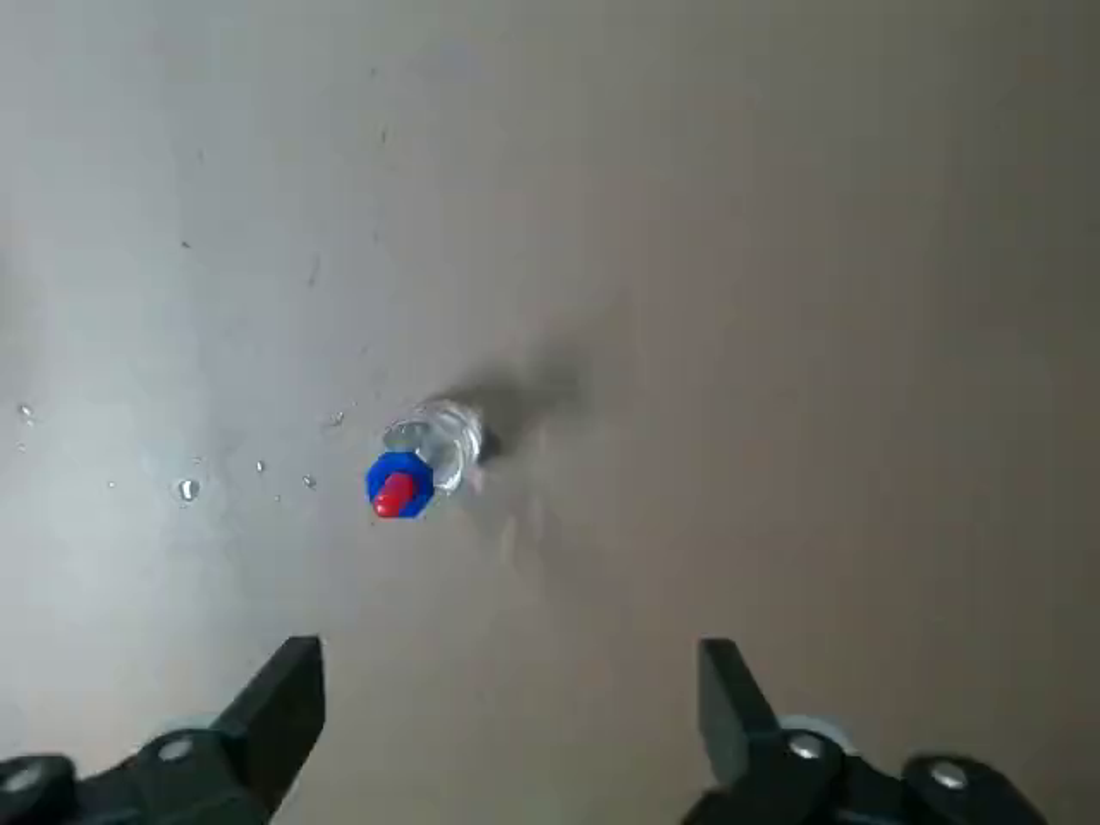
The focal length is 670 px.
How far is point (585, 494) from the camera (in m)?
0.454
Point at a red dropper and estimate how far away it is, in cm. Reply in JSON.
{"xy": [399, 490], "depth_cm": 33.7}
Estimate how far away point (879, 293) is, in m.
0.416
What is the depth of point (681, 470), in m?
0.447
